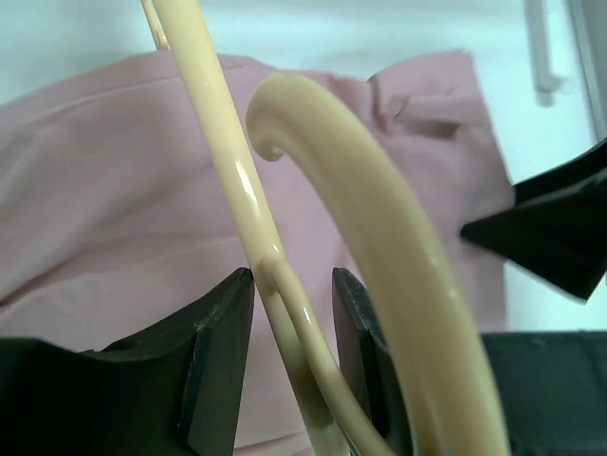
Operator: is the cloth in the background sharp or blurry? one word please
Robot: blurry
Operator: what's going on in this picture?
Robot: a glossy cream-coloured curved object that looks like a hanger is between black gripper fingers, above a rumpled pink cloth on a pale surface.
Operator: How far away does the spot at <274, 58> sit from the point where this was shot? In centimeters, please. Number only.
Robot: 30.0
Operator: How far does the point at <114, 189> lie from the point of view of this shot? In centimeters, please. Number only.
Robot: 20.2
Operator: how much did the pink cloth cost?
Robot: can't tell from the photo
